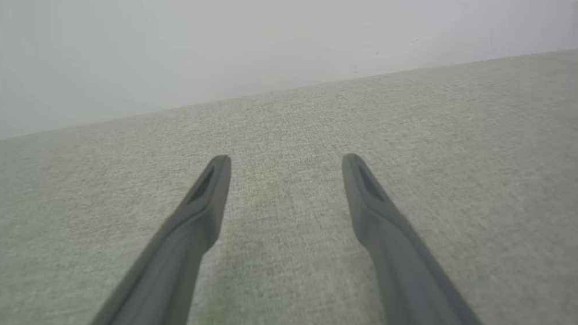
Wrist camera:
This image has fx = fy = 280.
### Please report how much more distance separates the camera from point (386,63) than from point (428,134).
Roughly 13.1 inches farther from the camera.

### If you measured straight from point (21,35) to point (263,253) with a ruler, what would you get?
I get 19.5 inches.

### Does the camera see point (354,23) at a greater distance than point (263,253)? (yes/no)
yes

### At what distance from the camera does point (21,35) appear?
Depth: 14.7 inches.

